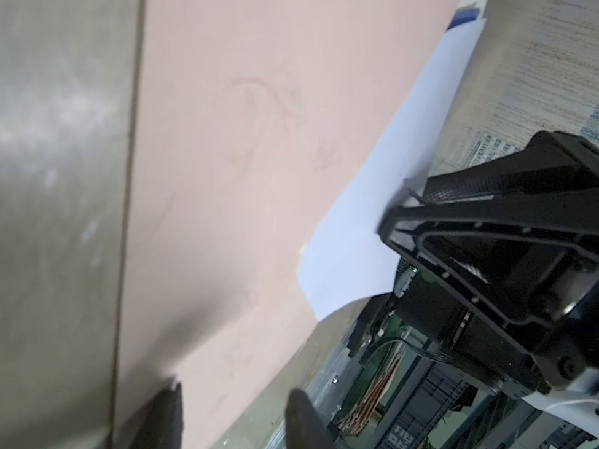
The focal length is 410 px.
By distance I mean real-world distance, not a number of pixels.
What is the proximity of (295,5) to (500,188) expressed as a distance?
6.21 inches

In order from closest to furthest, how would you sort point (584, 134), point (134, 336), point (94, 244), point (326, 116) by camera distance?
1. point (94, 244)
2. point (134, 336)
3. point (326, 116)
4. point (584, 134)

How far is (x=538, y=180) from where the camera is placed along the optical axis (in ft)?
0.631

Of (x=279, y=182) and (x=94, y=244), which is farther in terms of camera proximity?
(x=279, y=182)

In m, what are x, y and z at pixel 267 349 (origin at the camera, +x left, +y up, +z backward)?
(0.014, -0.044, -0.163)

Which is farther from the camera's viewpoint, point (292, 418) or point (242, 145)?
point (292, 418)

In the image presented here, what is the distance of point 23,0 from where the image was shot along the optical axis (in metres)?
0.029

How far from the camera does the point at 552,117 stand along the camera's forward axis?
0.632m

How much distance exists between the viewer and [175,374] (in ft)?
0.327

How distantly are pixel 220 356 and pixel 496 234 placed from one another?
11.2 cm

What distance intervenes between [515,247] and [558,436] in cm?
82.2

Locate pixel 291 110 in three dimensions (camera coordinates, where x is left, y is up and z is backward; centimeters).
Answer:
(0.2, 2.0, -7.7)

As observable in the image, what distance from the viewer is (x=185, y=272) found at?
7.7 centimetres

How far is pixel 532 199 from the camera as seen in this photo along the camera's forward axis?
0.568 feet

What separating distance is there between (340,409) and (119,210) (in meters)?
0.813

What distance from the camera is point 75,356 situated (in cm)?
6.0

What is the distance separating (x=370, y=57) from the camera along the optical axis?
3.94 inches

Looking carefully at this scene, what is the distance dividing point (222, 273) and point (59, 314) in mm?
42

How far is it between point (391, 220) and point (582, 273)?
0.068 m

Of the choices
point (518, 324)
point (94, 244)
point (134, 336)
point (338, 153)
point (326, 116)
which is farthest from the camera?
point (518, 324)

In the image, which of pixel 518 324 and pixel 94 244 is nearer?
pixel 94 244

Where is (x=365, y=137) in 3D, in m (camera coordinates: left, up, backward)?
(-0.020, 0.026, -0.134)

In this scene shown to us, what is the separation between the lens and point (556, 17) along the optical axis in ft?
1.886
